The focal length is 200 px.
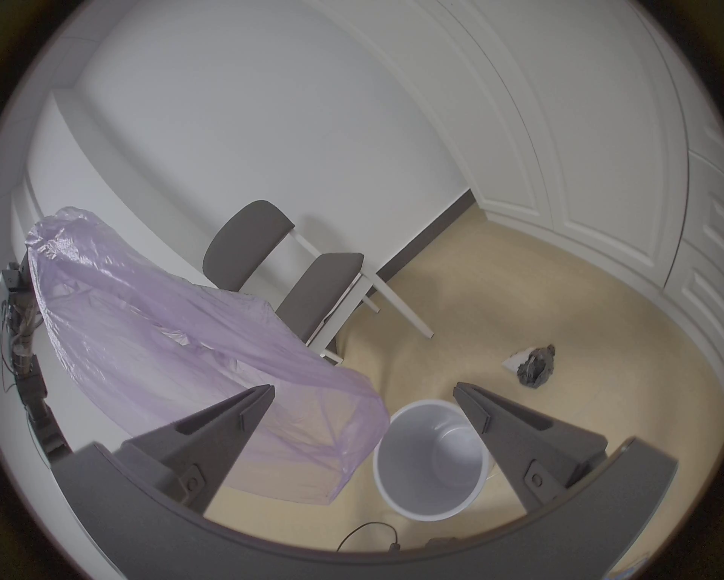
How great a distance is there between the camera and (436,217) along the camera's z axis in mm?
1014

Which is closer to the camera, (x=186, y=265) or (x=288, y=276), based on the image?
(x=186, y=265)

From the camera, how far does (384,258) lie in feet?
3.536

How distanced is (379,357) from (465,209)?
37.54 inches

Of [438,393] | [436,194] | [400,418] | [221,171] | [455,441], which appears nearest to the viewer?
[400,418]

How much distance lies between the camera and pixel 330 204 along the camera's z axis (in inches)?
34.97

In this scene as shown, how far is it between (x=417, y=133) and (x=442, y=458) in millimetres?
1292

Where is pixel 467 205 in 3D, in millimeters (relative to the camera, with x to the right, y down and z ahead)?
(616, -495, 1005)

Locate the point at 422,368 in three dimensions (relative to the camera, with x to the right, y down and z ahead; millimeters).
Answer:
(219, 280, 656)

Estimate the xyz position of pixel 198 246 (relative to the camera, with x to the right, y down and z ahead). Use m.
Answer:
(-0.743, -0.201, 0.721)

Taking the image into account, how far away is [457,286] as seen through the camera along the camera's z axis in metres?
0.770

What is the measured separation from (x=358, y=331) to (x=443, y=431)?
0.667 m

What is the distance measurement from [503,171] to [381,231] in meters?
0.630

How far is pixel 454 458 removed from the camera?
399mm

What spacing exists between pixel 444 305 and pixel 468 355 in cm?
24.2

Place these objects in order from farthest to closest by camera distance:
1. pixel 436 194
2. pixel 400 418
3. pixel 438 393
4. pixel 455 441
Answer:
pixel 436 194 → pixel 438 393 → pixel 455 441 → pixel 400 418

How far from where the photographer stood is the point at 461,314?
679mm

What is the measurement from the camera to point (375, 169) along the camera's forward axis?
0.844 m

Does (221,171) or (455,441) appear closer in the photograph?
(455,441)

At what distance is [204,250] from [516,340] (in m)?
1.256

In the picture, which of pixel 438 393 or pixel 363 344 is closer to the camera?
pixel 438 393

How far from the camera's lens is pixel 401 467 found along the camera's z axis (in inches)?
13.94

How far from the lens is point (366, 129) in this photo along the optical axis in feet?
2.441
